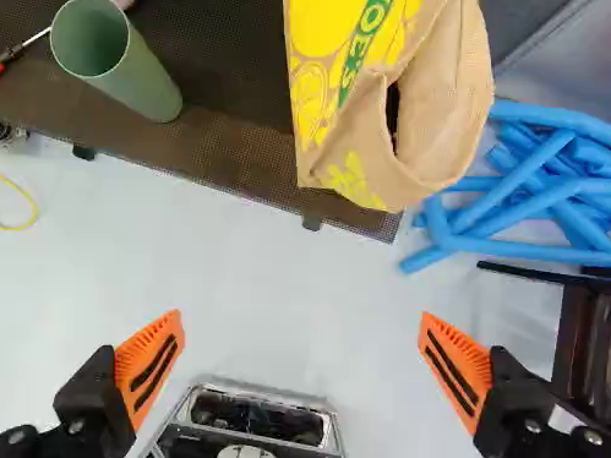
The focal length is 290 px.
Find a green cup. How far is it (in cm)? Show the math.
Pixel: (98, 45)
Endpoints: (95, 86), (142, 38)
Size in the image = sqrt((142 - 95)^2 + (86 - 38)^2) = 67 px
True size: about 7.4 cm
Depth = focal length * true size / size in the image = 290 * 7.4 / 67 = 32.0 cm
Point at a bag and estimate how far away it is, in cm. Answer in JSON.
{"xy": [376, 18], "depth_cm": 28.0}
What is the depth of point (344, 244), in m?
1.14
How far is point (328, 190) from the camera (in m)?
0.48
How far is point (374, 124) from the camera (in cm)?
19.8
